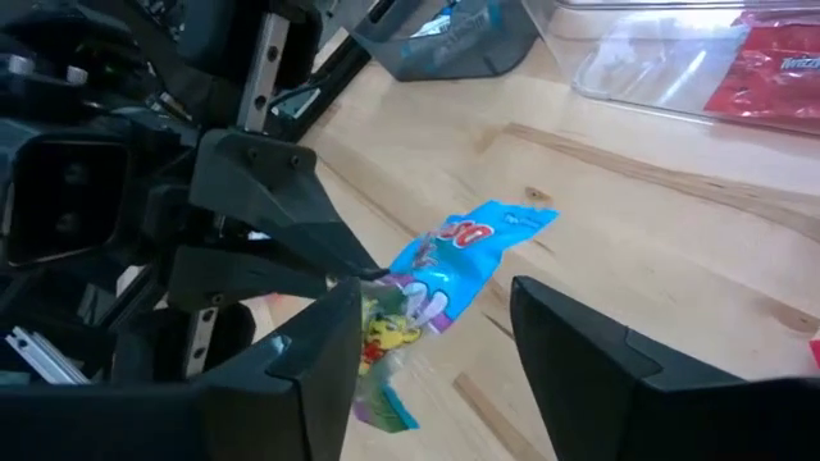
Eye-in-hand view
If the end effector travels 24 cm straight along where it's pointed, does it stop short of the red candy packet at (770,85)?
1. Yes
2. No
2.
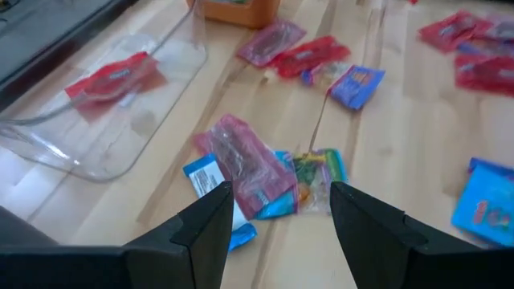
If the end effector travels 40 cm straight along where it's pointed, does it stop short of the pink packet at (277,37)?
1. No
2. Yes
1.
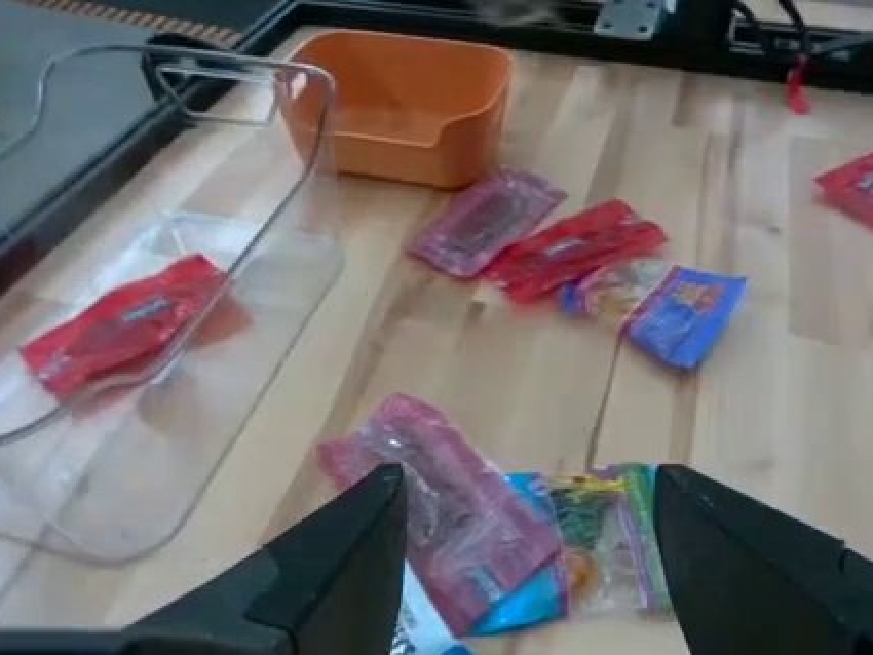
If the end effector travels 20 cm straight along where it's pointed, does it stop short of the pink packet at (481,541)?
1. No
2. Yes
1.
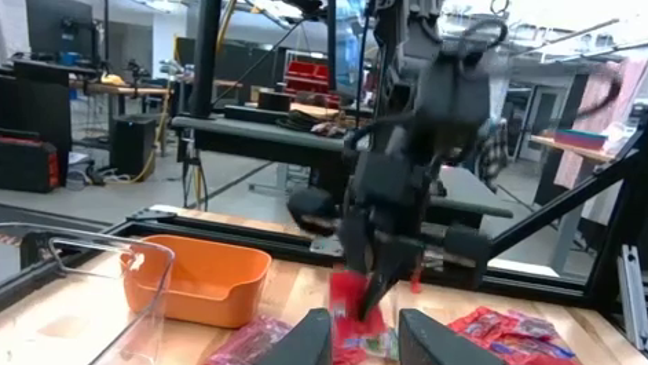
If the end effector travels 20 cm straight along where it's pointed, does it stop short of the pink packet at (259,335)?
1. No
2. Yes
2.
